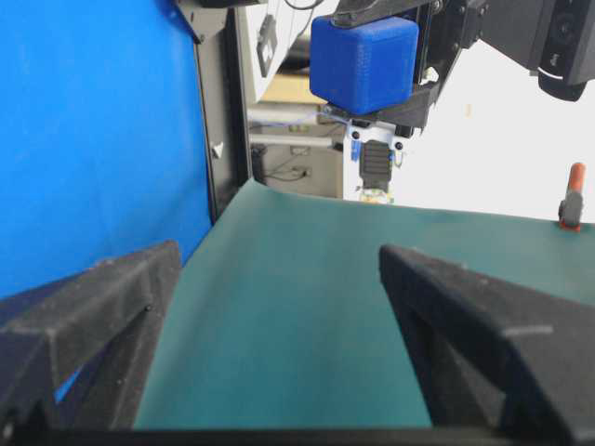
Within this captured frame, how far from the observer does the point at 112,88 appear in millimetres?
577

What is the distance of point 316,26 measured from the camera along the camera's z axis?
0.30m

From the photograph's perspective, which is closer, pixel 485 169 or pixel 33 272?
pixel 33 272

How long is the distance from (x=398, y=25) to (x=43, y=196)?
13.13 inches

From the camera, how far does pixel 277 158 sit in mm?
3711

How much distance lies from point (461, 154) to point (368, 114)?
10.835ft

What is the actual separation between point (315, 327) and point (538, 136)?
9.771 feet

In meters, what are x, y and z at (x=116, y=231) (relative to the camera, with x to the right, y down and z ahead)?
(-0.180, 0.001, 0.614)

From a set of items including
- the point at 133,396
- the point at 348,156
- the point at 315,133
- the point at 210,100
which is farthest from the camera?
the point at 315,133

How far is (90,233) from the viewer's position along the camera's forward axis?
1.861ft

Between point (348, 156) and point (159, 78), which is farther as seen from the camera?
point (348, 156)

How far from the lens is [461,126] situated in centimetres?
345.4

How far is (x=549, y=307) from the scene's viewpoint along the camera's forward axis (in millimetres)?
100

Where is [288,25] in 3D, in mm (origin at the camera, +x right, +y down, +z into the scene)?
(-11, -478, 1405)

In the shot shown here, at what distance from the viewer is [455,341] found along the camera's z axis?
0.11m

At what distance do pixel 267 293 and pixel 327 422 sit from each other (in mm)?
210

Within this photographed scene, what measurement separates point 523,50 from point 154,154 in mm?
425

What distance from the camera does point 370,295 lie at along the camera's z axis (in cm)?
77.3

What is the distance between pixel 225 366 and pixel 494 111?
10.058 feet

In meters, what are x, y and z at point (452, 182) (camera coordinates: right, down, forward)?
(0.941, -0.285, 3.571)

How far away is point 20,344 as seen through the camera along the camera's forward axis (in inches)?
3.35

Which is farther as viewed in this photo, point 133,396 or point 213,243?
point 213,243

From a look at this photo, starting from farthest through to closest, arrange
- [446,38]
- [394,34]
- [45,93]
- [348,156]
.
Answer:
1. [348,156]
2. [45,93]
3. [446,38]
4. [394,34]
